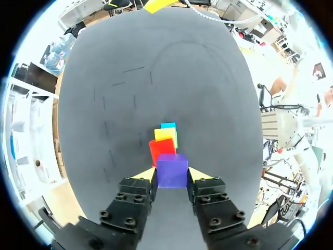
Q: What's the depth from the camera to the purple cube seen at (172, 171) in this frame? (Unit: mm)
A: 92 millimeters
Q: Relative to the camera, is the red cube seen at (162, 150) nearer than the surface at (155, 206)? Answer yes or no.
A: yes
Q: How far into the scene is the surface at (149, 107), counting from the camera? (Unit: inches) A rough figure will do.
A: 10 inches
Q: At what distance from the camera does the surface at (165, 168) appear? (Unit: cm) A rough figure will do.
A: 9 centimeters
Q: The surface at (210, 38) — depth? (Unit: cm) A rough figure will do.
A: 27 centimeters
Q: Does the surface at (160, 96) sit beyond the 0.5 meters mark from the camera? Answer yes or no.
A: no
